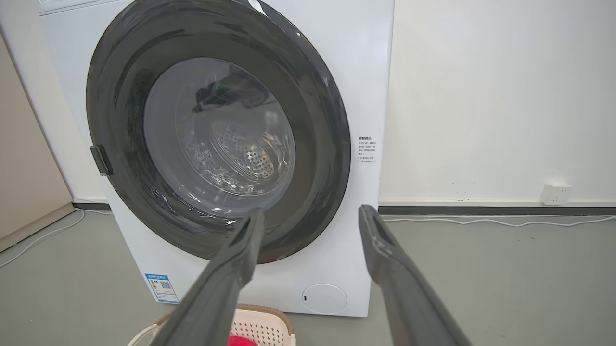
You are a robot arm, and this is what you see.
Q1. Tell me by how much the spot at pixel 68,195 is farther from the camera than the laundry basket @ 262,324. Measure in centimetres. Roughly is fine. Reply in plain English.
A1. In this image, the spot at pixel 68,195 is behind the laundry basket @ 262,324 by roughly 77cm.

Q2. Where along the depth axis is the wall socket @ 556,193, counting from the camera? Measure in centimetres. Roughly is fine. Reply in plain English.
A2. The distance from the camera to the wall socket @ 556,193 is 97cm.

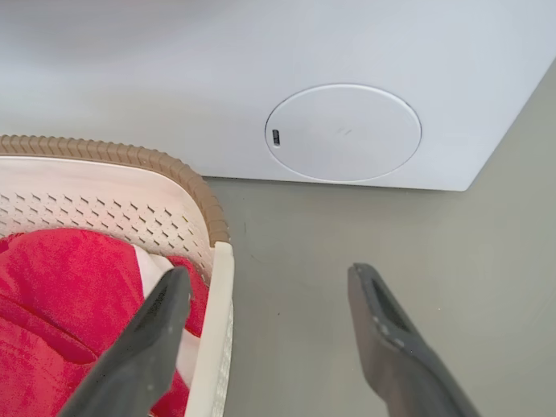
Q3. Where along the depth axis is the spot at pixel 391,274, counting from the camera? Measure in centimetres. Roughly is fine. Reply in plain English.
A3. The distance from the camera to the spot at pixel 391,274 is 33cm.

